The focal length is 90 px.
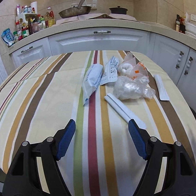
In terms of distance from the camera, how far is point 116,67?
22.1 centimetres

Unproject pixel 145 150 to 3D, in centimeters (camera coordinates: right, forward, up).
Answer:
(4.0, 6.3, -4.5)

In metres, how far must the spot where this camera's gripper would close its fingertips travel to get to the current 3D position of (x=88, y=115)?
0.03

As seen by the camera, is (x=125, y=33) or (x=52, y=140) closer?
(x=52, y=140)

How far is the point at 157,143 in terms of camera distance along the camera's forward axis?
0.06m

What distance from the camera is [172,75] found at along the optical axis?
0.46 meters

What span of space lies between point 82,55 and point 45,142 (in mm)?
376

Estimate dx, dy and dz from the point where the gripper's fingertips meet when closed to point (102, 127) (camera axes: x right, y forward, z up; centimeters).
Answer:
(0.1, 0.2, -1.0)

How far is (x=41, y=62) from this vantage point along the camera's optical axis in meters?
0.38

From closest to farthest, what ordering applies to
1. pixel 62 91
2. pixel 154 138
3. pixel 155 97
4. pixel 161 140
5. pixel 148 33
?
1. pixel 154 138
2. pixel 161 140
3. pixel 155 97
4. pixel 62 91
5. pixel 148 33

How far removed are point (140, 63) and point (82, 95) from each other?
0.485 ft

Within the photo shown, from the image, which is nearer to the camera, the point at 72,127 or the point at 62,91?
the point at 72,127

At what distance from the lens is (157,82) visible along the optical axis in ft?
0.63

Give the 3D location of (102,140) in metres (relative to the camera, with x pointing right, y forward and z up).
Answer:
(0.005, 0.119, -0.059)

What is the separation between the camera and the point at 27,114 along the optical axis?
0.15 m

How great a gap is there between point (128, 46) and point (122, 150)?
0.74 m

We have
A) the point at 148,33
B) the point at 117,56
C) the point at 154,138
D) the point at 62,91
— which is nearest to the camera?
the point at 154,138

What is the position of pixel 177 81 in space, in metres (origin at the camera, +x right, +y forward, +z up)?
(0.505, 0.429, 0.106)

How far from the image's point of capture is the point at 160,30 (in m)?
0.41

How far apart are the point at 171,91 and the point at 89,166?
23.2cm

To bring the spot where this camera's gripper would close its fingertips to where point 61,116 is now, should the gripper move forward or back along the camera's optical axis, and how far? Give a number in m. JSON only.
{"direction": "forward", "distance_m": 0.020}

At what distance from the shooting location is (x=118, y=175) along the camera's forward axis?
81 mm

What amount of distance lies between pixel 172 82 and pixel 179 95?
54 mm

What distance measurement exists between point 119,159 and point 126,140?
0.03 meters

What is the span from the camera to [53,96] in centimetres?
19.1

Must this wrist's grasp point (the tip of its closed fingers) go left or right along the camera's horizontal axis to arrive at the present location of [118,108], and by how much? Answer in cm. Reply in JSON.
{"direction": "right", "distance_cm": 2.8}

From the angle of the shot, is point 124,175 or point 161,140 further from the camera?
point 161,140
